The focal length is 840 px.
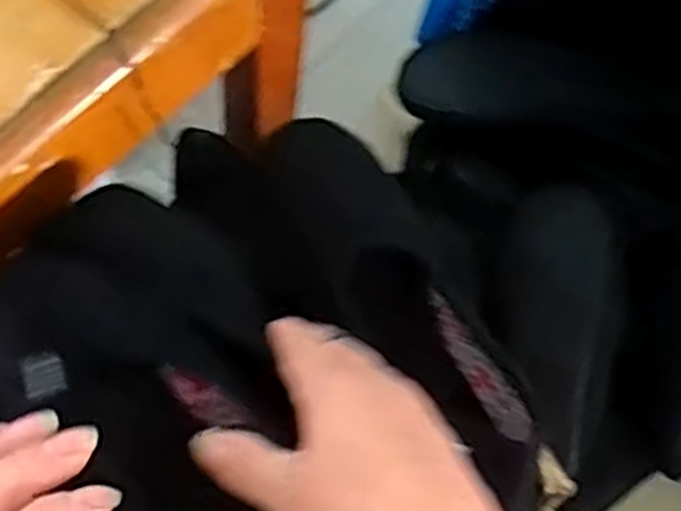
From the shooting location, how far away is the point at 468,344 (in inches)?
20.02

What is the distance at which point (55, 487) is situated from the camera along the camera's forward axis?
27.0cm

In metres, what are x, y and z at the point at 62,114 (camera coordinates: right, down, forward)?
(-0.121, -0.061, 0.355)

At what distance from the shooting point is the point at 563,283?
2.421ft

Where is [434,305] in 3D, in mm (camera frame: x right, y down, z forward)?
(55, 30, 515)

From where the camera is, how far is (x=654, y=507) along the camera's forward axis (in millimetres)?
856

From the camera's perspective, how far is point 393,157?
3.084 feet

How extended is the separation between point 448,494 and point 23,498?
0.14 metres

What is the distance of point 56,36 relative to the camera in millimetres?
355

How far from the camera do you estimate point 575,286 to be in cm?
73.2

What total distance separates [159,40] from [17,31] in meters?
0.06

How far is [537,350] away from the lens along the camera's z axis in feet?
2.43

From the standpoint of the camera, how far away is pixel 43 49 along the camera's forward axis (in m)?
0.35

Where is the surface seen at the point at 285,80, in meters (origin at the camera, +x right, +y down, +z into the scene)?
(-0.039, -0.121, 0.582)

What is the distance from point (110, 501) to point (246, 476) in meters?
0.07
